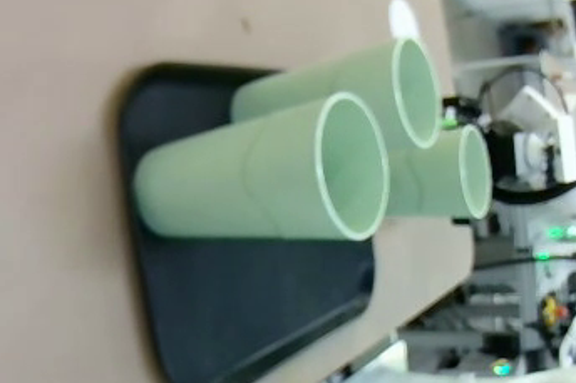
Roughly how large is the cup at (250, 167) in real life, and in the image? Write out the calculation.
True size: about 17.1 cm
Edges: (138, 167), (387, 167)
Size in pixels = 387 - 138 = 249 px
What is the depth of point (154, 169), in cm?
40.3
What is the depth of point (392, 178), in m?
0.548
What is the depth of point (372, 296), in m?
0.714
